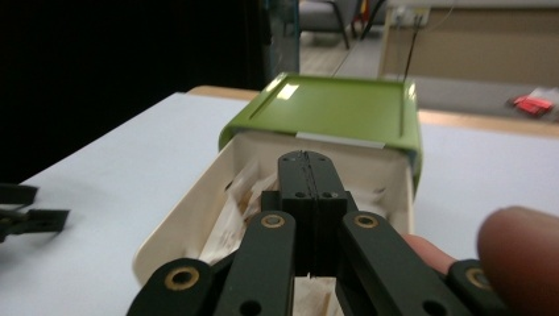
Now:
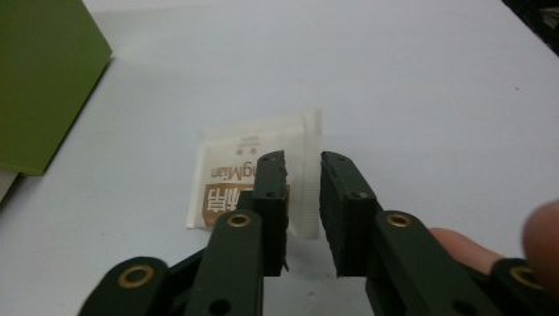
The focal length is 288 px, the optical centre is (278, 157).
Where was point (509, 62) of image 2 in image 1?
out of view
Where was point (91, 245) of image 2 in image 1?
out of view
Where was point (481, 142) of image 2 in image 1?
out of view
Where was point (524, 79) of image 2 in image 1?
out of view
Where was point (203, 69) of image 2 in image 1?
[467, 211]
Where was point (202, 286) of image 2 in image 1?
on the gripper
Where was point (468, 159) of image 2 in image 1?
out of view
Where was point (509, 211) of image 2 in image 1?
out of view
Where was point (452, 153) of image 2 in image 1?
out of view
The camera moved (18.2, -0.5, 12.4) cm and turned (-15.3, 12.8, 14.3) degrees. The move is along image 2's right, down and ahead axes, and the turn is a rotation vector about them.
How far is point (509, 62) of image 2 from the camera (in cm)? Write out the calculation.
Same point in image 1: out of view, so can't triangulate
Depth ≈ 18.9 cm
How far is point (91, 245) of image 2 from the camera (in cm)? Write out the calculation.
Same point in image 1: out of view, so can't triangulate
Depth ≈ 13.4 cm
